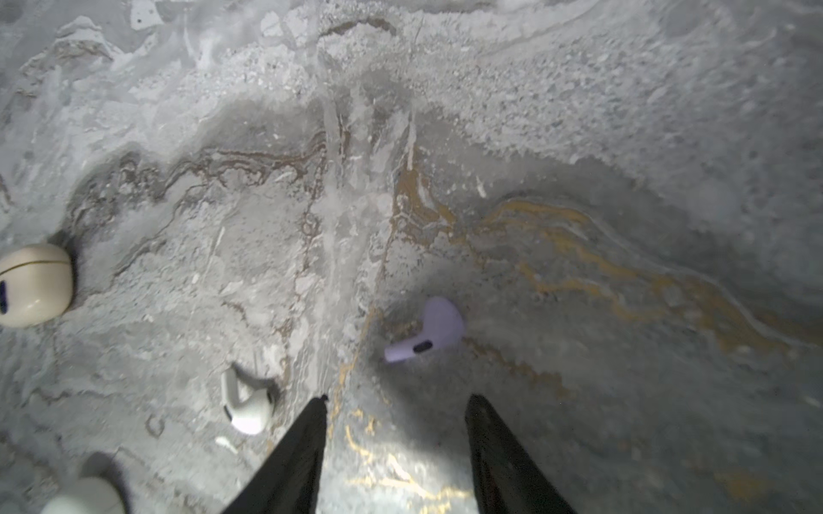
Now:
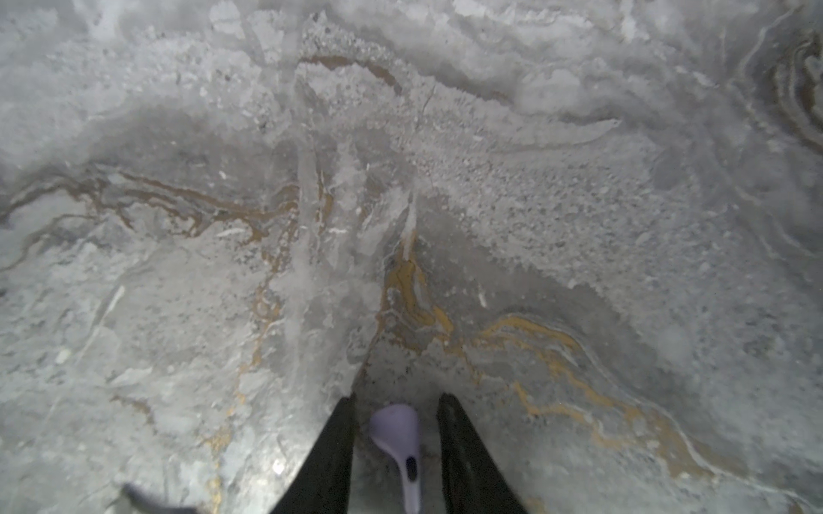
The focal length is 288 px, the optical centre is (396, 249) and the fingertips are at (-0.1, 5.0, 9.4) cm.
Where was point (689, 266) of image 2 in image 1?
[724, 111]
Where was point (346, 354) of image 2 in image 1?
[369, 255]
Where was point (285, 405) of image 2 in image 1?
[327, 299]
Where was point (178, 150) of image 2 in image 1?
[248, 126]
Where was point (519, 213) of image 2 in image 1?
[511, 104]
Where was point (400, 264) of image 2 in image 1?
[405, 174]
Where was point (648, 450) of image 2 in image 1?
[687, 321]
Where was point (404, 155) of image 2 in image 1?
[402, 83]
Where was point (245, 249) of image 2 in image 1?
[293, 186]
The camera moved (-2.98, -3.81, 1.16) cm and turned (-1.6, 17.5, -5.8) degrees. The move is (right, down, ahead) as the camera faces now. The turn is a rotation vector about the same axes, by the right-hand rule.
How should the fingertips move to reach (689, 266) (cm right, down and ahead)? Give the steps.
Match in image 1: (724, 111)
Lens distortion: small, but non-square pixels can throw off triangulation
Depth by eye ≈ 9.9 cm
Right of the camera = (x - centre x) * depth / focal length = (689 - 396) * 9.9 / 288 = 10.1 cm
Down from the camera = (y - centre y) * depth / focal length = (266 - 249) * 9.9 / 288 = 0.6 cm
Offset = (right, down, depth) - fingertips = (10.1, 0.6, 9.9) - (-0.1, 5.0, 9.4) = (10.2, -4.4, 0.5) cm
Between the fingers? no
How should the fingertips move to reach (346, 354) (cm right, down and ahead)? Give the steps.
Match in image 1: (369, 255)
Lens distortion: small
With the camera's turn undone = (369, 255) rotated by (1.6, -17.5, 5.8) degrees = (275, 239)
Shift in y = 239 - 354 = -115 px
Pixels from centre = 239 - 249 = -10 px
Depth = (focal length * move down - pixels from centre * move ahead) / shift = (288 * (-3.81) - (-10) * 1.16) / (-115) = (-1097.28 - (-11.6)) / (-115) = -1085.68 / (-115) = 9.4 cm
Right of the camera ≈ -1.6 cm
Down from the camera ≈ 3.2 cm
Offset = (right, down, depth) - fingertips = (-1.6, 3.2, 9.4) - (-0.1, 5.0, 9.4) = (-1.5, -1.8, 0.0) cm
Between the fingers? maybe
